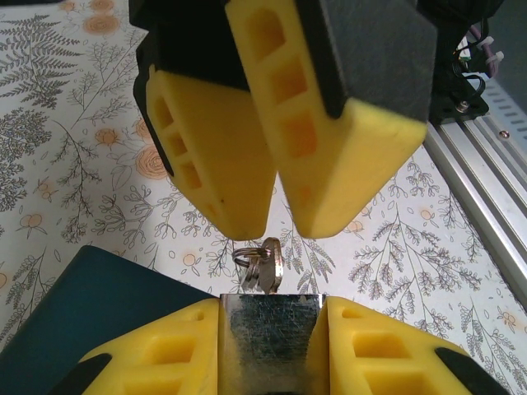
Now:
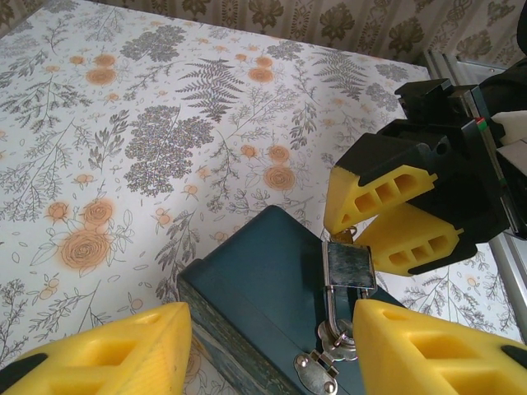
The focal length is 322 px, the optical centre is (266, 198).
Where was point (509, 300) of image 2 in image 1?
[469, 221]
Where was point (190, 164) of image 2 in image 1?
[23, 182]
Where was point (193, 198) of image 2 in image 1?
[38, 233]
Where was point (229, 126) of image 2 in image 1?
[70, 109]
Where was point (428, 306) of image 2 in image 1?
[386, 265]
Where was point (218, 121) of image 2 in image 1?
[53, 106]
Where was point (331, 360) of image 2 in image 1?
out of view
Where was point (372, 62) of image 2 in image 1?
out of view
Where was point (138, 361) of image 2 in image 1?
on the gripper
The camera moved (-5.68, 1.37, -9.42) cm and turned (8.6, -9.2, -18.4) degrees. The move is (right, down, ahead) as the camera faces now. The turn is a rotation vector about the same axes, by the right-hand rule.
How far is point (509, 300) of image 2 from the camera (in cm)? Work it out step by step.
Same point in image 1: (469, 221)
Lens distortion: small
With the camera's turn undone = (469, 221) rotated by (-8.6, 9.2, 18.4) degrees = (530, 360)
Disparity in y = 360 − 300 = 60 px
Pixels from centre = 360 − 198 = 162 px
Depth = (focal length × move down − pixels from centre × move ahead) ÷ disparity = (322 × 1.37 − 162 × (-9.42)) ÷ 60 = (441.14 − (-1526.04)) ÷ 60 = 1967.18 ÷ 60 = 32.8 cm
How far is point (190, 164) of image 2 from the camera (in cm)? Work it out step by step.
Same point in image 1: (23, 182)
Lens distortion: small
With the camera's turn undone = (23, 182) rotated by (-8.6, 9.2, 18.4) degrees = (105, 169)
Disparity in x = 105 − 190 = -85 px
Pixels from centre = 105 − 266 = -161 px
Depth = (focal length × move right − pixels from centre × move ahead) ÷ disparity = (322 × (-5.68) − (-161) × (-9.42)) ÷ (-85) = (-1828.96 − 1516.62) ÷ (-85) = -3345.58 ÷ (-85) = 39.4 cm
